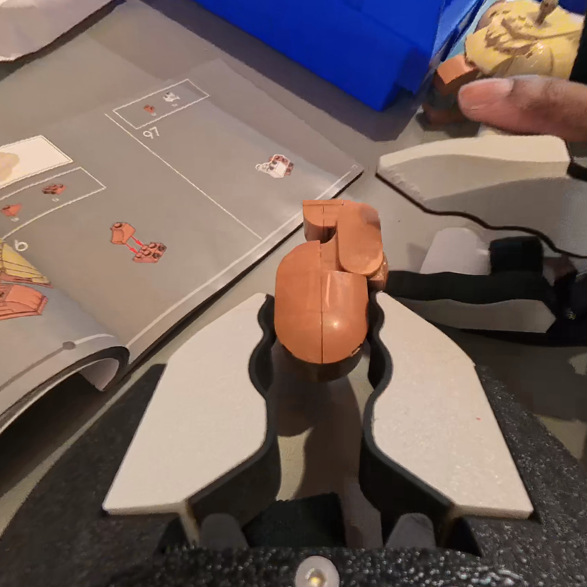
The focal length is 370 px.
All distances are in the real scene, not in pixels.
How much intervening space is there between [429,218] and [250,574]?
23.1 centimetres

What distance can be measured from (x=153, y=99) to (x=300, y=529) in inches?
9.66

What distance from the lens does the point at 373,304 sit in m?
0.116

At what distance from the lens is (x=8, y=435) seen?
0.137 metres

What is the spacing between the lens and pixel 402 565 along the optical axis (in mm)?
46

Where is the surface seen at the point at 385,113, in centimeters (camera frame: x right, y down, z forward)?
(7.1, -13.2, 28.8)

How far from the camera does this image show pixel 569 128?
0.381 feet

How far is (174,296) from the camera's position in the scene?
16.9 centimetres

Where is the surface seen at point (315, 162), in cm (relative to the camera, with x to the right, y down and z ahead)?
(1.5, -8.0, 24.1)

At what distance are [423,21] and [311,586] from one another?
0.901 feet

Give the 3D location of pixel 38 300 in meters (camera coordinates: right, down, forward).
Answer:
(-0.084, 0.004, 0.131)

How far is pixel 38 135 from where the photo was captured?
206 mm

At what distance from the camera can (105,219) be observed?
0.185 metres

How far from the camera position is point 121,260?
175 millimetres

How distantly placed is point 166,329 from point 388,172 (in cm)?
10.7

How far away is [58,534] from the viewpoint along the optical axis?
57 mm
